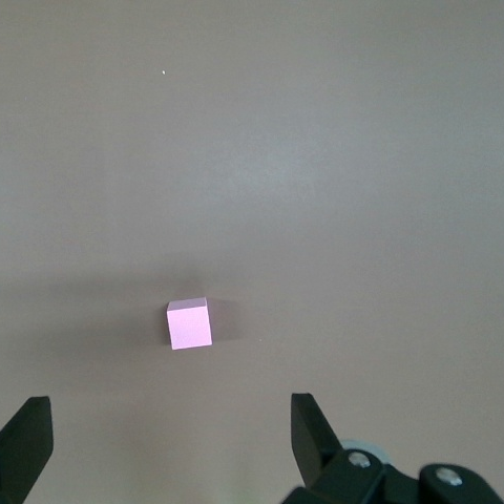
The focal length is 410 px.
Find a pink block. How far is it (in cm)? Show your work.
Pixel: (188, 314)
Endpoints: (169, 326), (208, 321)
Size in pixels = sqrt((208 - 169)^2 + (326 - 321)^2) = 39 px
True size ≈ 5.8 cm
Distance = focal length * true size / size in pixels = 410 * 5.8 / 39 = 61.0 cm
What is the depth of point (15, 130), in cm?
63.6
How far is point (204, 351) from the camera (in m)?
0.67
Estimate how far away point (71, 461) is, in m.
0.69
